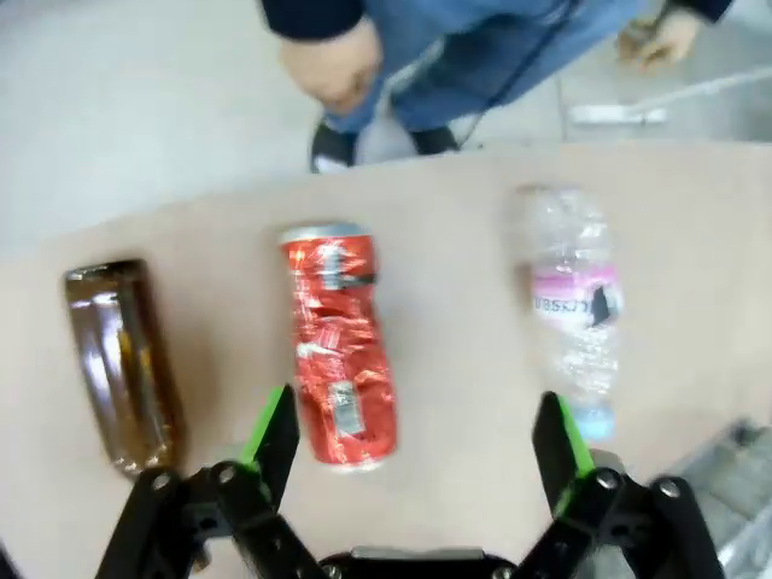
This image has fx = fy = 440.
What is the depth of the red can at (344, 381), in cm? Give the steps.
Actual size ≈ 12.7 cm
Opposite edges: (323, 226), (356, 467)
Apparent size = √((356 − 323)² + (467 − 226)²) = 243 px
Depth = focal length × actual size ÷ apparent size = 440 × 12.7 ÷ 243 = 23.0 cm
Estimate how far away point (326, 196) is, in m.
0.256
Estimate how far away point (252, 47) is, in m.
0.962
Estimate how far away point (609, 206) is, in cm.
30.1
